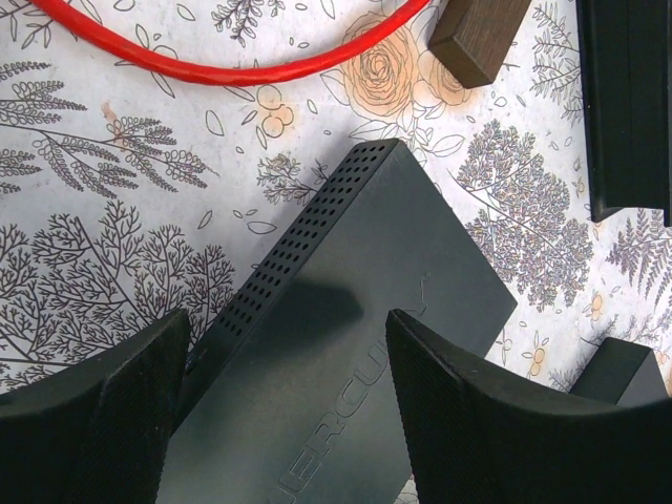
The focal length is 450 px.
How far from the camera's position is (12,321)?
12.0 cm

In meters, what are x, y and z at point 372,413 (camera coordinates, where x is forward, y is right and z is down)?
(0.168, 0.013, 0.060)

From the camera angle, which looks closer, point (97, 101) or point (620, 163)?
point (97, 101)

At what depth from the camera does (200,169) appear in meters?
0.145

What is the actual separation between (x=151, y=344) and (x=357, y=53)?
122 millimetres

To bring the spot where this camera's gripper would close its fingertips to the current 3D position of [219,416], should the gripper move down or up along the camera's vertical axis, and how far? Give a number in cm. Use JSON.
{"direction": "down", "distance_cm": 3.0}

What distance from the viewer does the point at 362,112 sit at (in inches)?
7.01

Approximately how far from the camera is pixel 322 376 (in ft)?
0.502

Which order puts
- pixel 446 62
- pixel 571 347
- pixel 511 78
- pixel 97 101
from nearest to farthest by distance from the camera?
1. pixel 97 101
2. pixel 446 62
3. pixel 511 78
4. pixel 571 347

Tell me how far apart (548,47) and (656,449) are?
0.780ft

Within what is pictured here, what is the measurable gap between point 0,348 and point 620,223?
0.328 meters

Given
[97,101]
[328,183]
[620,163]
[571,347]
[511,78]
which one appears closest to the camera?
[97,101]

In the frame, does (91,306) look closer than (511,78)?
Yes

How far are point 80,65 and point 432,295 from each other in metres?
0.140

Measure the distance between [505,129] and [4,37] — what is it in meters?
0.204

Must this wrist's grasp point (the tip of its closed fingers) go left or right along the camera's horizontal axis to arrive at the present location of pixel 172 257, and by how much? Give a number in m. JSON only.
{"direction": "left", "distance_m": 0.038}

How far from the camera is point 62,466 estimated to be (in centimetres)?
6.4

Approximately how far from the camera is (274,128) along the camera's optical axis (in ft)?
0.519

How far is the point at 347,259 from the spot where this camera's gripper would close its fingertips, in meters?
0.026

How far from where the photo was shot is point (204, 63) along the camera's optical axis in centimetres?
14.2

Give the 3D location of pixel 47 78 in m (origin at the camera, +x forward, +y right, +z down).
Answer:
(0.118, -0.080, -0.048)

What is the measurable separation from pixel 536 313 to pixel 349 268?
0.154 m

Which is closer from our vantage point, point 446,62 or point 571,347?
point 446,62

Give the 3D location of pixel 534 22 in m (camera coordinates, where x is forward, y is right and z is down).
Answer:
(0.228, 0.096, -0.112)

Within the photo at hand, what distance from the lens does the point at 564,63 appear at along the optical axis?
0.245m

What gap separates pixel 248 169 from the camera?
15.4 cm

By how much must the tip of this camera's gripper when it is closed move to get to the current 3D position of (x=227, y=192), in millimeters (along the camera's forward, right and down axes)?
(3, -21, -41)
